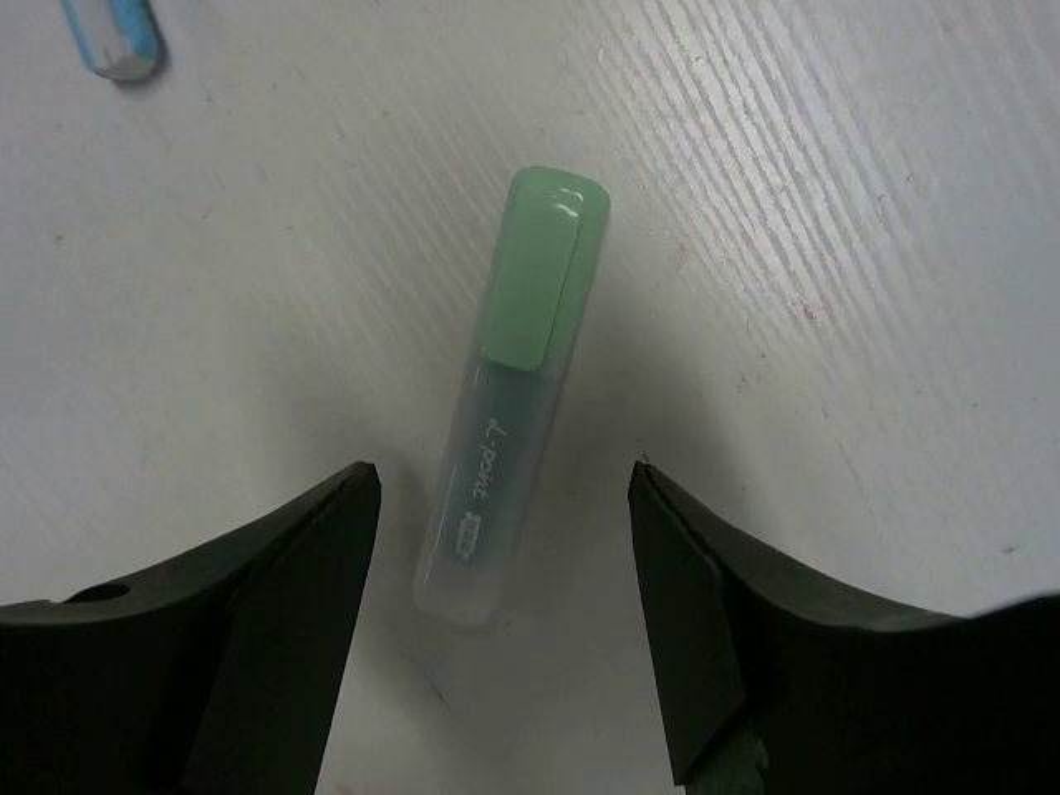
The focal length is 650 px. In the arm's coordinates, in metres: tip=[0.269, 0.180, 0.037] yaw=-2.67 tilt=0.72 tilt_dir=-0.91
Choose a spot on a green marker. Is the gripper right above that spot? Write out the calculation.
Green marker: at (554, 222)
Going straight down, the gripper lands at: (514, 463)
Offset right in the image: about 0.010 m
Offset up in the image: about 0.058 m
Image right, in the arm's axes = (cos(yaw), sin(yaw)) = (cos(-2.67), sin(-2.67)) = (-0.891, -0.454)
Image up, in the arm's axes = (-sin(yaw), cos(yaw)) = (0.454, -0.891)
Move = offset right * image right + offset up * image up = 0.010 * (-0.891, -0.454) + 0.058 * (0.454, -0.891) = (0.017, -0.056) m
Target = tip + move = (0.269, 0.180) + (0.017, -0.056) = (0.286, 0.124) m
Distance to move = sqrt(0.017^2 + (-0.056)^2) = 0.059 m
Lined up (within 0.02 m)? 0.059 >= 0.02, so no
